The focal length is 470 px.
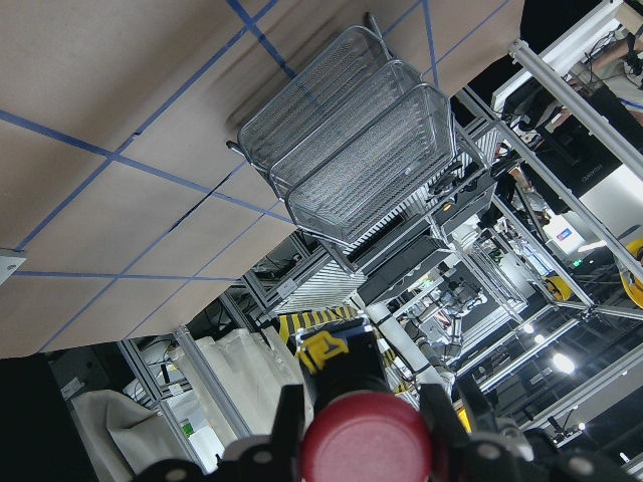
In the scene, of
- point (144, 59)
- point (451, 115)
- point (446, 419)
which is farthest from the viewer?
point (451, 115)

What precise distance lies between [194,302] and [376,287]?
3.300ft

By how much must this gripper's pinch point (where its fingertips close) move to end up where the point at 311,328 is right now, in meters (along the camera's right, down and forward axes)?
(-0.017, -0.025, 0.016)

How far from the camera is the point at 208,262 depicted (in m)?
1.086

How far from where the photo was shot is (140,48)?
1.604 ft

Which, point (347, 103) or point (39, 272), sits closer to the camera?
point (347, 103)

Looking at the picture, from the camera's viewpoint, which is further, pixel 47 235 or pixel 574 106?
pixel 574 106

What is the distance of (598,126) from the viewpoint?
1066 mm

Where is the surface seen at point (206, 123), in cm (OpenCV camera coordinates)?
(-16.6, -16.9, 65.8)

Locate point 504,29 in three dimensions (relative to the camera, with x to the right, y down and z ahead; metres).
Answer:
(0.405, -0.479, 1.043)

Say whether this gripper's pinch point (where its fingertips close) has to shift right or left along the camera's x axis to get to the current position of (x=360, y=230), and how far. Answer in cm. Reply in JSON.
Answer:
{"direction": "right", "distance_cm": 5.9}

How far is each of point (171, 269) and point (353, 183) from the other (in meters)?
0.468

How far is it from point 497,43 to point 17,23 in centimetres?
99.5

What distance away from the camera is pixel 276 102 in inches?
27.52

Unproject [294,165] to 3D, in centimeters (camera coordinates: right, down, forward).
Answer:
(-4.2, -11.3, 67.6)

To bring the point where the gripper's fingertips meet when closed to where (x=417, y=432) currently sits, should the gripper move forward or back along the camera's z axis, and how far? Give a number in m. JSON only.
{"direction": "back", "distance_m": 0.030}

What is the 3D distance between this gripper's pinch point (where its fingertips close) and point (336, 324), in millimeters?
34

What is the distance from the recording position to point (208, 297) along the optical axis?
130.2cm

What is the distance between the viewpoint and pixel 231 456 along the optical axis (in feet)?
0.379

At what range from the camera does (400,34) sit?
0.786 meters

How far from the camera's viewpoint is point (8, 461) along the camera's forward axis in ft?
4.102

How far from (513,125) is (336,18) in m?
1.643

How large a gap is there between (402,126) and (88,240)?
50.5 centimetres

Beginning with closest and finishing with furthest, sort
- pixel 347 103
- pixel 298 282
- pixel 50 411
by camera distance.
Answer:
1. pixel 347 103
2. pixel 50 411
3. pixel 298 282

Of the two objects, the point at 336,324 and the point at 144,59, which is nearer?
the point at 336,324

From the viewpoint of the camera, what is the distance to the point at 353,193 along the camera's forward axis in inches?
31.49
